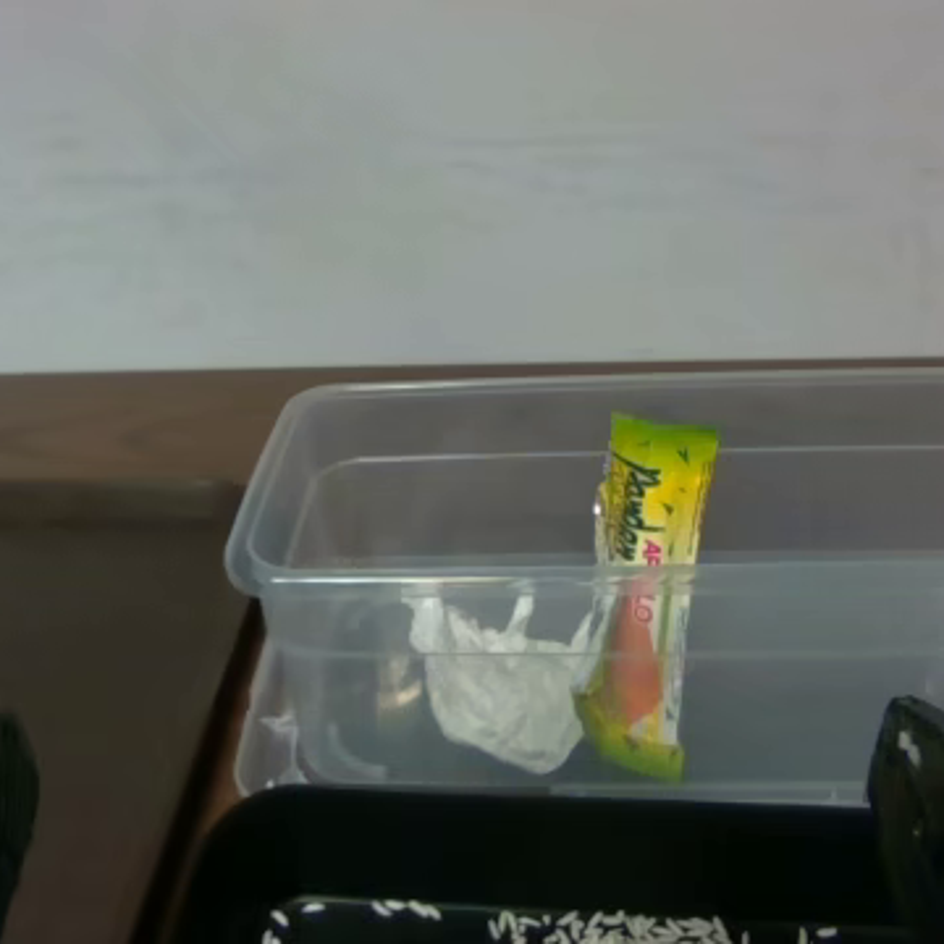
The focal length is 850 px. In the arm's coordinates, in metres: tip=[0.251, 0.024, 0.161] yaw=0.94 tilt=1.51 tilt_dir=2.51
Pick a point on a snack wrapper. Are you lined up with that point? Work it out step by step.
Snack wrapper: at (649, 502)
Going straight down, the gripper lands: below the image
Offset right in the image ≈ 0.075 m
Offset up in the image ≈ 0.213 m
Image right, in the arm's axes = (cos(yaw), sin(yaw)) = (cos(0.94), sin(0.94)) = (0.590, 0.808)
Image up, in the arm's axes = (-sin(yaw), cos(yaw)) = (-0.808, 0.590)
Move = offset right · image right + offset up · image up = 0.075 · (0.590, 0.808) + 0.213 · (-0.808, 0.590) = (-0.128, 0.186) m
Target = tip + move = (0.251, 0.024) + (-0.128, 0.186) = (0.123, 0.210) m
Length of the move = √((-0.128)² + 0.186²) = 0.226 m
Lined up (within 0.02 m)? 0.226 ≥ 0.02, so no
